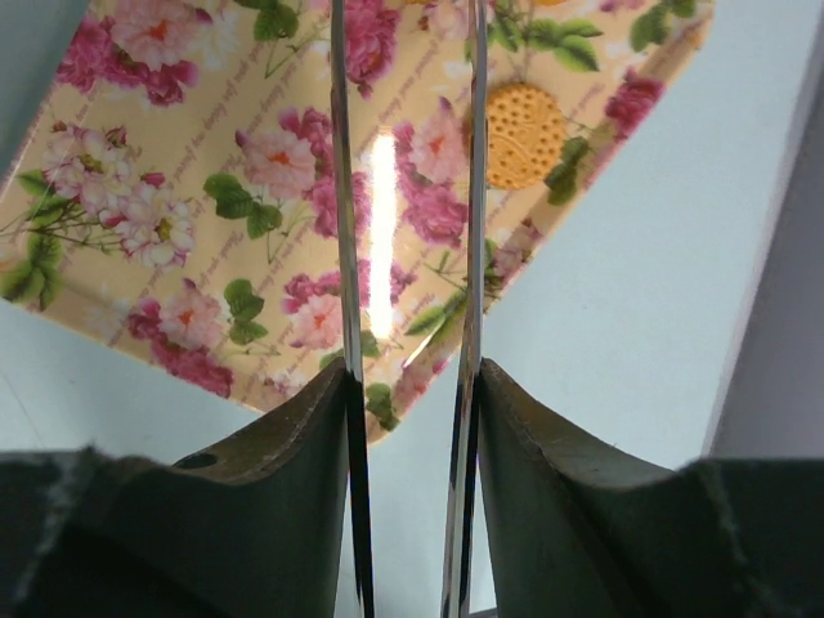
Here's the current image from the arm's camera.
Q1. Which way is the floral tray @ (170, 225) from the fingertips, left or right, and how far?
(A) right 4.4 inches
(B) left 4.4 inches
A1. B

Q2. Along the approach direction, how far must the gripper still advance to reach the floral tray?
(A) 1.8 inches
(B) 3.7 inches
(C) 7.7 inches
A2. B

